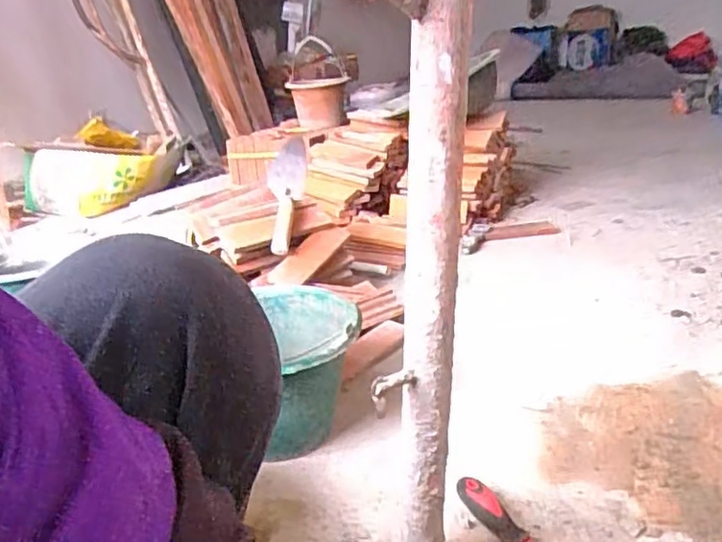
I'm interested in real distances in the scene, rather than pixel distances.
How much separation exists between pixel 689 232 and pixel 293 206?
38.90 inches

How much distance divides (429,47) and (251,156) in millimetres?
1730

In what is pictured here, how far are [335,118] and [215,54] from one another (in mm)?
641

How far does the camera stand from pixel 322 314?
3.114ft

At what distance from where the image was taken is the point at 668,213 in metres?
1.75

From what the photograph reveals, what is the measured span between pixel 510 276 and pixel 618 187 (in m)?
0.73

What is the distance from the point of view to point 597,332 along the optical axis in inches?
44.32

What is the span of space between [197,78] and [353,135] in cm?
97.1

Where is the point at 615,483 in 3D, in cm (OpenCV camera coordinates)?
(30.1, 25.3, 78.3)

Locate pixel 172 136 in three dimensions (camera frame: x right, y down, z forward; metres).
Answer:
(-0.774, -0.549, 2.524)

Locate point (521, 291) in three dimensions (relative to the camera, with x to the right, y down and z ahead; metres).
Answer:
(0.316, 0.041, 1.292)

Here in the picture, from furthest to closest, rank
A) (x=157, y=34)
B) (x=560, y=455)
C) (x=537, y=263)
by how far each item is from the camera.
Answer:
(x=157, y=34) → (x=537, y=263) → (x=560, y=455)

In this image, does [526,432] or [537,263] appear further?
[537,263]

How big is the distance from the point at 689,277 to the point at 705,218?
435 mm

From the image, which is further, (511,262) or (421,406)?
(511,262)

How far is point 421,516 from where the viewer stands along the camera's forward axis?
61.2cm

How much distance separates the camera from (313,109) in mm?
2181

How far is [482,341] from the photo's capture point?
1.08 meters

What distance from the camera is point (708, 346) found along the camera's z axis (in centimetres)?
108.5

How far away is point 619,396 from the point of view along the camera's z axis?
3.148ft

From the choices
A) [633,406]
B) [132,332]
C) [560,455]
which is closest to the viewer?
[132,332]

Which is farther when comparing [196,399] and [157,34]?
[157,34]

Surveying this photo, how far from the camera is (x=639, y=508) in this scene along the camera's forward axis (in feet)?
2.44
